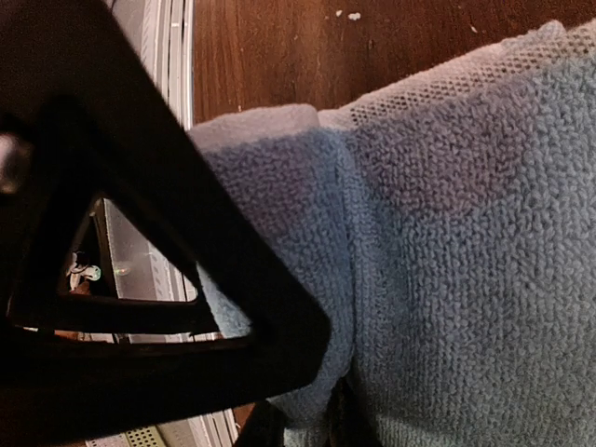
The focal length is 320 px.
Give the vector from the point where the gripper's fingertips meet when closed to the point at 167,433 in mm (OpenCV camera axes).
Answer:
(-281, 382, 417)

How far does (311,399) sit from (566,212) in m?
0.071

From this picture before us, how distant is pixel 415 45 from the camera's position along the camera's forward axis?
68 millimetres

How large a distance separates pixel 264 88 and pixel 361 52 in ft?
0.162

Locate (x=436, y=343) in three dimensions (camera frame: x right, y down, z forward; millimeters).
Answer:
(29, 27, 62)

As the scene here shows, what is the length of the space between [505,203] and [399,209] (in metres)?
0.023

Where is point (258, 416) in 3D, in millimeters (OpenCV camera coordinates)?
(-11, 49, 68)

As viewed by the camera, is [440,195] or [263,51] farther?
[263,51]

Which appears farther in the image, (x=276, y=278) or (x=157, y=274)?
(x=157, y=274)

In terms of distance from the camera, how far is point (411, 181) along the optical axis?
0.062m

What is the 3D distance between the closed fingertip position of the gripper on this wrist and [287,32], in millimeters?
126

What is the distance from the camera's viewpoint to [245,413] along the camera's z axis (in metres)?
0.179

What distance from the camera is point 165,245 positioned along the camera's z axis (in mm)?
80

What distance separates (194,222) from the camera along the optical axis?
0.046m

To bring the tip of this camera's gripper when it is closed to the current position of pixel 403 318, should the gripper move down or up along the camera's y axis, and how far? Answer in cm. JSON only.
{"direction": "up", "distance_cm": 3.2}

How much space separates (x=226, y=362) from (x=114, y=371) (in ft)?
0.065

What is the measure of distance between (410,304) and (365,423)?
31mm

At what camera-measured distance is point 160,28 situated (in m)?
0.216

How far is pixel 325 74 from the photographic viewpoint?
0.305ft

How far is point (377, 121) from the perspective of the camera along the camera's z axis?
0.066 metres

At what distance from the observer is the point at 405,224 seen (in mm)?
65

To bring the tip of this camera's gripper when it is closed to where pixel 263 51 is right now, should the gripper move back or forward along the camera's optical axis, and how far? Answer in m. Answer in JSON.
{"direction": "forward", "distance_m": 0.024}

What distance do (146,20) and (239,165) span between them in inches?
12.11

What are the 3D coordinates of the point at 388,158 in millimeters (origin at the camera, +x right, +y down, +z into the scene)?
(18, -13, 65)

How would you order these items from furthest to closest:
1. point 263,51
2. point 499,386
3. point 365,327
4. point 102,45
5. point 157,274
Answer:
point 157,274 → point 263,51 → point 365,327 → point 499,386 → point 102,45

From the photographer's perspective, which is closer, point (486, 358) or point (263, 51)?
point (486, 358)

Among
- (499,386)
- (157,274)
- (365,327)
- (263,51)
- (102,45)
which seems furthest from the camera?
(157,274)
